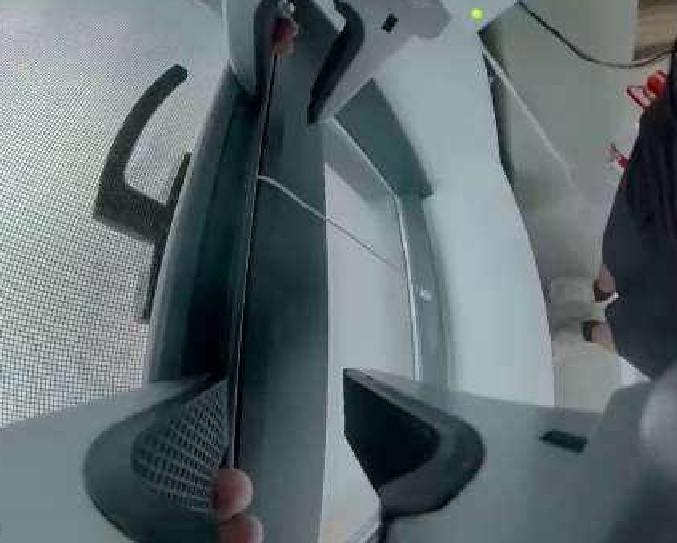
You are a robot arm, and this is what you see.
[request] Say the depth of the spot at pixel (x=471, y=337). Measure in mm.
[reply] It's about 694 mm away.
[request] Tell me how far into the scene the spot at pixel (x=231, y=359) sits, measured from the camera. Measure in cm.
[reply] It's about 8.9 cm away.
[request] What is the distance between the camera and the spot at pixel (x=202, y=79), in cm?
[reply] About 19.7 cm.
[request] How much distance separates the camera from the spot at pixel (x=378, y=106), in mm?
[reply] It's roughly 516 mm from the lens.
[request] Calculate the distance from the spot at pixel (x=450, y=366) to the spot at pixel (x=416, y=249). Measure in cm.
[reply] I get 36.5 cm.
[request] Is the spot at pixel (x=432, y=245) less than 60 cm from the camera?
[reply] No.
